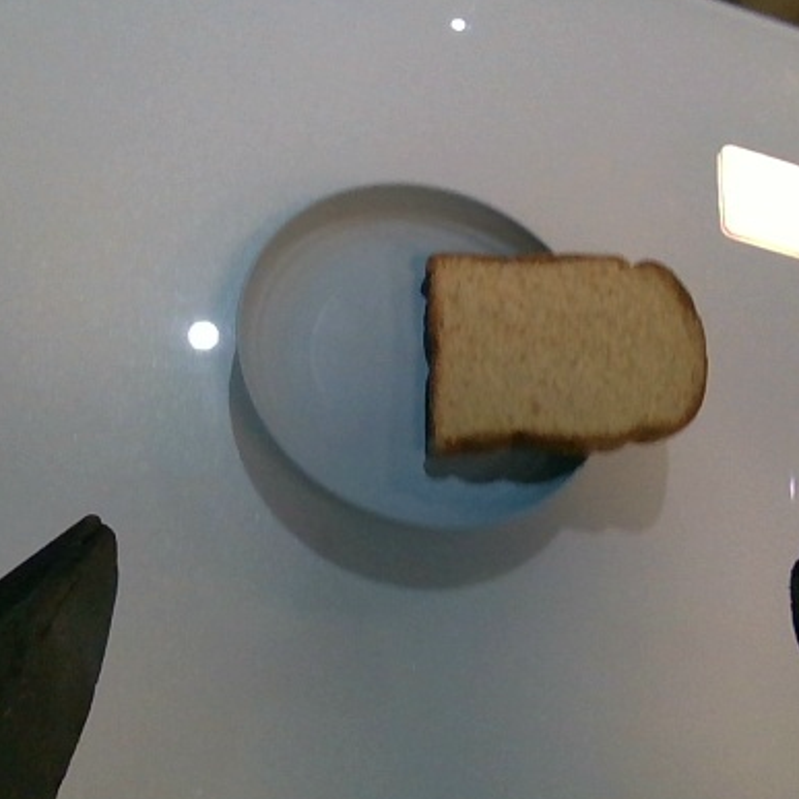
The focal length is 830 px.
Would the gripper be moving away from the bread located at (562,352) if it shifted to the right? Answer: no
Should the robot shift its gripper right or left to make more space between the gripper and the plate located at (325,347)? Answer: right
